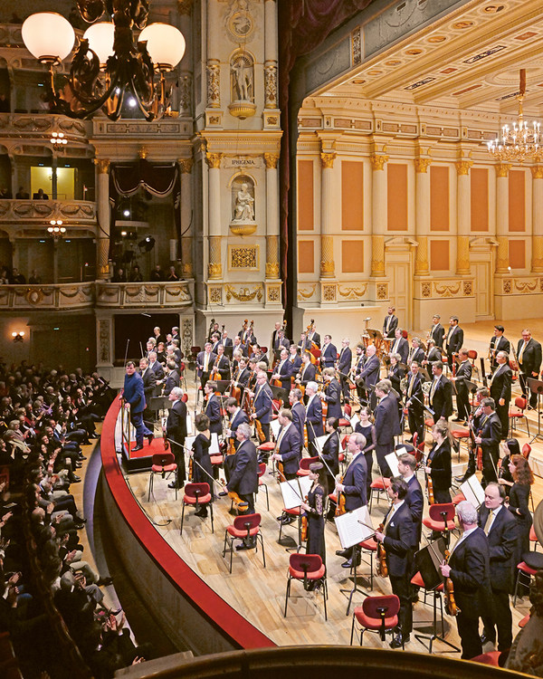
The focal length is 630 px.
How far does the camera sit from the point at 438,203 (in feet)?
69.9

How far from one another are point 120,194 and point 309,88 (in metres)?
6.58

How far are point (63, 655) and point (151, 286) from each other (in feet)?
48.2

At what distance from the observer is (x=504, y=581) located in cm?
529

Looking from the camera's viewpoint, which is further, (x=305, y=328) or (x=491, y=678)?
(x=305, y=328)

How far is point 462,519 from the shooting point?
5.15m

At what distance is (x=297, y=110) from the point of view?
1809 cm

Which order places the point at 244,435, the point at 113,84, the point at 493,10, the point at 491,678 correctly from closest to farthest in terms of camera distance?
the point at 491,678
the point at 113,84
the point at 244,435
the point at 493,10

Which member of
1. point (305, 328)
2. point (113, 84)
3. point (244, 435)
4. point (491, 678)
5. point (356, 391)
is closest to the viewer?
point (491, 678)

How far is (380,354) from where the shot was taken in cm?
1620

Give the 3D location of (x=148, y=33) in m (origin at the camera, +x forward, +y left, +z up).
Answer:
(5.03, 0.97, 2.43)

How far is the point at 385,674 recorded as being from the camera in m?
1.83

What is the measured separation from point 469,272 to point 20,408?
15.6m

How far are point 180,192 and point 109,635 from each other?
16389 millimetres

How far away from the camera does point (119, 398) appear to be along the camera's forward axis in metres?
15.1

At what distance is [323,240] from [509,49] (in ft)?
23.8

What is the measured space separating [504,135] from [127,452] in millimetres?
11284

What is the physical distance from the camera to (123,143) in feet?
64.0

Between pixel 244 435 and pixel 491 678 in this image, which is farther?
pixel 244 435

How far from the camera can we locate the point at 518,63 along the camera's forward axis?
15.6m

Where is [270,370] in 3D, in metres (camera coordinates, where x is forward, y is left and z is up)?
(14.05, 0.03, -0.69)

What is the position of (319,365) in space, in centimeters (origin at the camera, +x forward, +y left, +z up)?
(1441, -110, -59)
